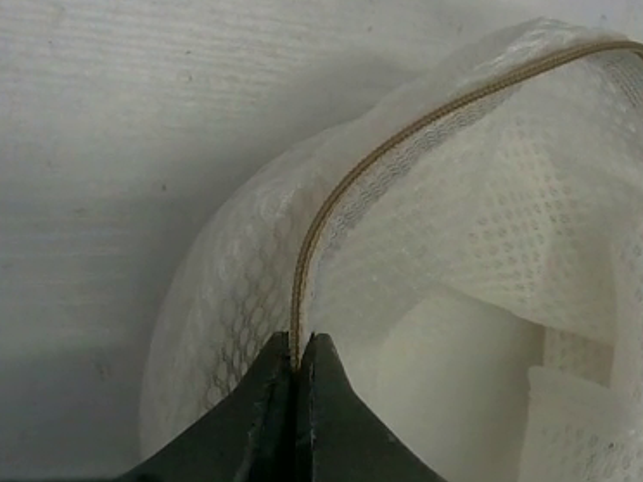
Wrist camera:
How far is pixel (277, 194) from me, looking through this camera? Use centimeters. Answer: 15.4 cm from the camera.
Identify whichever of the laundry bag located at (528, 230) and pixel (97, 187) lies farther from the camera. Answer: It's the laundry bag located at (528, 230).
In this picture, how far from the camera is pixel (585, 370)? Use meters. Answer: Pixel (585, 370) sits about 0.214 m away.
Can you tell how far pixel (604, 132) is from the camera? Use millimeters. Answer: 195 mm, roughly.
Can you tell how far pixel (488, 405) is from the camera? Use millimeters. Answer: 216 mm from the camera.
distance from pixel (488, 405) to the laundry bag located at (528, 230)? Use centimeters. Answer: Roughly 5.9 cm in a straight line.
